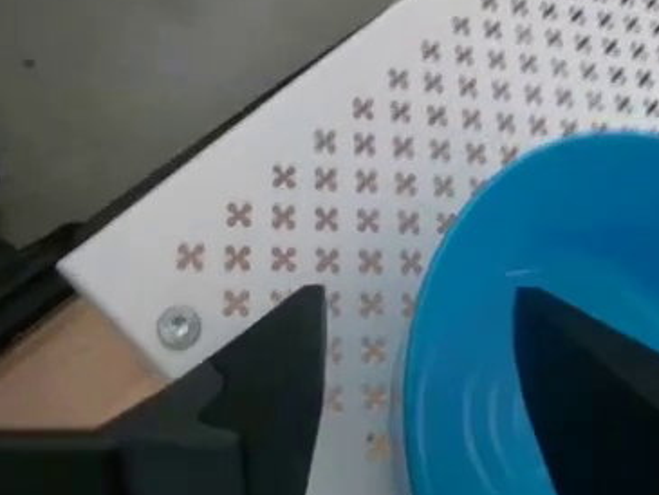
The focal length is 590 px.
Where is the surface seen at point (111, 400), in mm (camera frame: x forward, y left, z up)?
(279, 101, -71)

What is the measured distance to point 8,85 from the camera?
1.137 metres

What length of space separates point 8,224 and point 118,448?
1162 millimetres

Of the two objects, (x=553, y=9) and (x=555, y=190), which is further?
(x=553, y=9)

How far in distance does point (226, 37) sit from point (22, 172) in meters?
0.498

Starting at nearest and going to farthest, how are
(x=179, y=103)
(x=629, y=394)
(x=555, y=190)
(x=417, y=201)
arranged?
(x=629, y=394) → (x=555, y=190) → (x=417, y=201) → (x=179, y=103)

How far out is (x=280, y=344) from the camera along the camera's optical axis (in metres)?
0.080

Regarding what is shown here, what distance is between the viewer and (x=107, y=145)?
3.745ft

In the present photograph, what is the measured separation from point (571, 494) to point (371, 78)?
0.127 meters

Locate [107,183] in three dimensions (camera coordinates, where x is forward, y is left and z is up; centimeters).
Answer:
(111.9, 41.5, 12.1)

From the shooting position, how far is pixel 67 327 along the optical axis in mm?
285

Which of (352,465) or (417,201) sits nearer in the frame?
(352,465)

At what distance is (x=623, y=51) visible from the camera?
0.653ft

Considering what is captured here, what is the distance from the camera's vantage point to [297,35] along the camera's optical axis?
131.1 cm

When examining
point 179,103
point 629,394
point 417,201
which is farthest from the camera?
point 179,103

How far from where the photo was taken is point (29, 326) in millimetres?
282

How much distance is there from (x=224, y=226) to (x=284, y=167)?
23 millimetres

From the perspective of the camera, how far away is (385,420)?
14.6 cm

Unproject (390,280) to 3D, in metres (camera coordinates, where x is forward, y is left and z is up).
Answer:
(0.156, -0.017, -0.009)

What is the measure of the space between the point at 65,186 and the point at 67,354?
2.986 ft

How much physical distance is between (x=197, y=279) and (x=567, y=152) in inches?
3.71

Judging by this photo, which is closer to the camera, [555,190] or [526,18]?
[555,190]

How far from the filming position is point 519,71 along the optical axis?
0.186m
